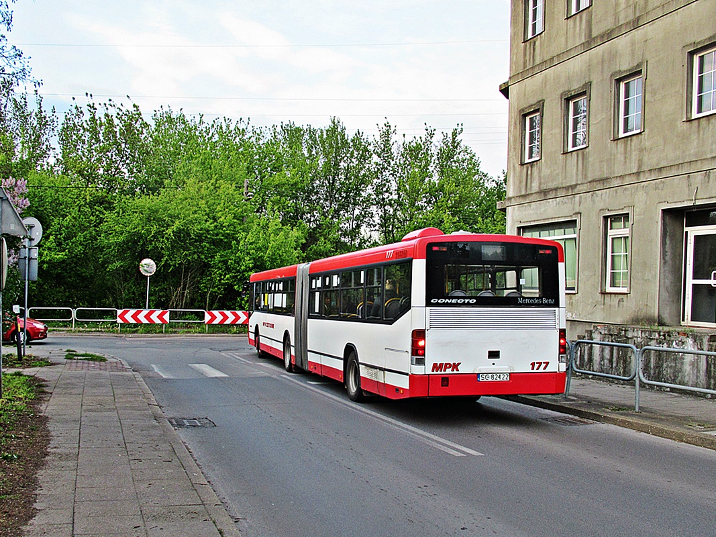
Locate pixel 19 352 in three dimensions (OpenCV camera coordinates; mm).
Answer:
(-8021, 1997, 17692)

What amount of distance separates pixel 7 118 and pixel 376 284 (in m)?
8.29

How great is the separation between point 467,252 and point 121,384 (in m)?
7.33

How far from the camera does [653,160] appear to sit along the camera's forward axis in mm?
16399

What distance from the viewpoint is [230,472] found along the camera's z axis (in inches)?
294

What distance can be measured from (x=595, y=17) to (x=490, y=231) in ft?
114

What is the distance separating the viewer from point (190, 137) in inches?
1834

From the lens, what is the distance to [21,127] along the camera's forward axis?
39.9 m

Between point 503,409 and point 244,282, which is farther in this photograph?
point 244,282

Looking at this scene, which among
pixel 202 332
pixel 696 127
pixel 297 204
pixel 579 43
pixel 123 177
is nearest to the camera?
pixel 696 127

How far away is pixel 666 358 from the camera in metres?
13.8

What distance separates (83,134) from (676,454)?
138 ft

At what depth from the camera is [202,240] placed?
1456 inches

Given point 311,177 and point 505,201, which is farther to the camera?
point 311,177

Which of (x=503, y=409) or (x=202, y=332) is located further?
(x=202, y=332)

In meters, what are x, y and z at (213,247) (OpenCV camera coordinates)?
(-7.22, -1.06, 37.33)

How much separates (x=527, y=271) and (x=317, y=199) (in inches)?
1699

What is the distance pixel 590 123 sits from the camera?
1834cm

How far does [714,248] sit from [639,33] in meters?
5.21

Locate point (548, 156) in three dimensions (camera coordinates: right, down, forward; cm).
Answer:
(508, -300, 1991)

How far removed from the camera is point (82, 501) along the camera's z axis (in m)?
5.90

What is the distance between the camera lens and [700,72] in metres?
15.5

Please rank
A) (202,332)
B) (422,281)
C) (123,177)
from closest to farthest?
(422,281), (202,332), (123,177)
